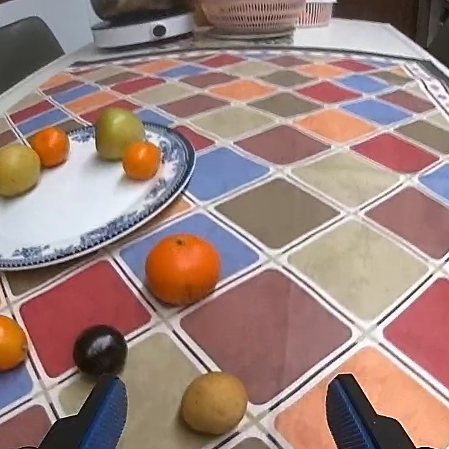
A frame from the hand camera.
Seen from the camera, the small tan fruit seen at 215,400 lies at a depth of 15.1 cm.
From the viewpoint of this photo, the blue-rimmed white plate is 29.4 cm away.
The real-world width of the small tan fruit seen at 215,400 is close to 2.7 cm.
